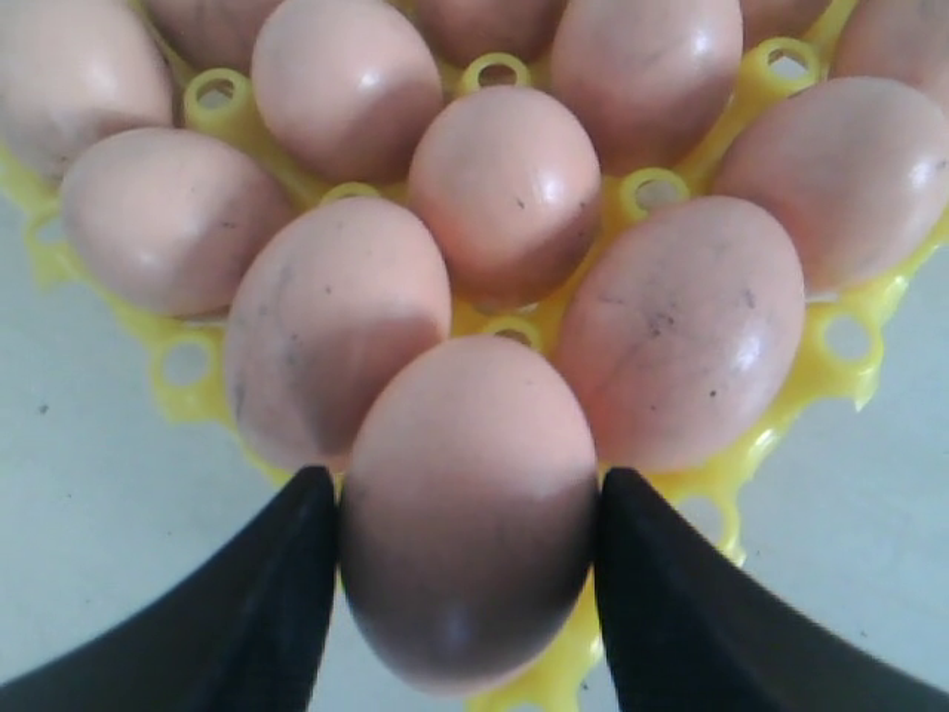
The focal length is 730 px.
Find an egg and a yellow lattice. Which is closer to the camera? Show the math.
Egg: at (466, 577), depth ≈ 10.1 cm
Yellow lattice: at (831, 365), depth ≈ 15.1 cm
Compare the depths: 10.1 < 15.1
Closer to the camera: egg
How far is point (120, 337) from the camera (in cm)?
21.3
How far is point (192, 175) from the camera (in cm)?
15.2
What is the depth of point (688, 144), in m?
0.174
